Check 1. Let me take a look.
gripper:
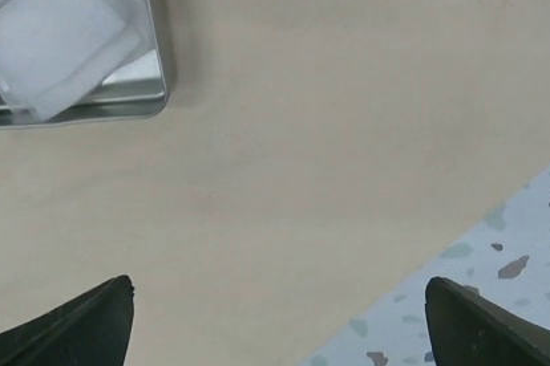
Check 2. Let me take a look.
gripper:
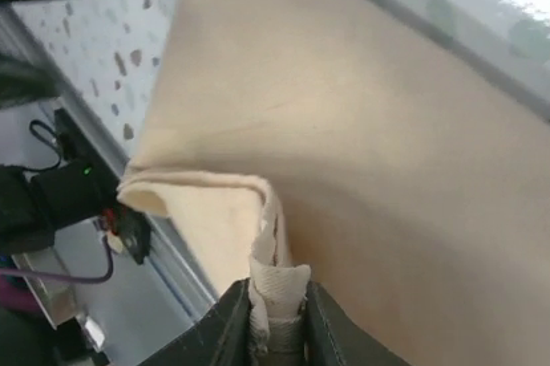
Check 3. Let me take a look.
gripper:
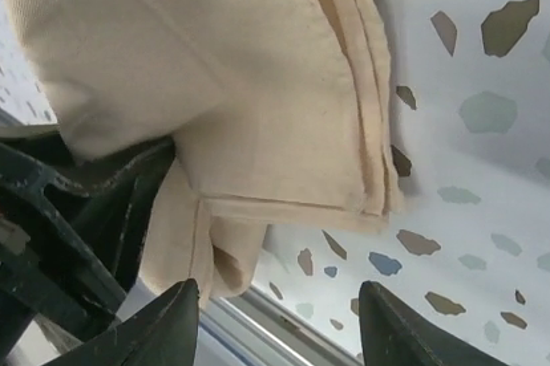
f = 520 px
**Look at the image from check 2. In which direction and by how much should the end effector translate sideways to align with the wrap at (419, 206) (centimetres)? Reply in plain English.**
4.7cm to the right, roughly.

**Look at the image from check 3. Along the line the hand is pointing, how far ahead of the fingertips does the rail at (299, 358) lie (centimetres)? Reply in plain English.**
Something like 7.8cm.

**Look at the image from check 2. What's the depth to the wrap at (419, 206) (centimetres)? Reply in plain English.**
17.4cm or so.

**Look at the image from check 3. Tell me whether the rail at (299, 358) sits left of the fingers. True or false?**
False.

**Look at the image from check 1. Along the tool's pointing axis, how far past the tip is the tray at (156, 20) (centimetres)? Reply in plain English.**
14.8cm along the approach axis.

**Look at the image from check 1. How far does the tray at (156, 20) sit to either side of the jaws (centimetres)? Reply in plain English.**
Estimate: 5.8cm to the left.

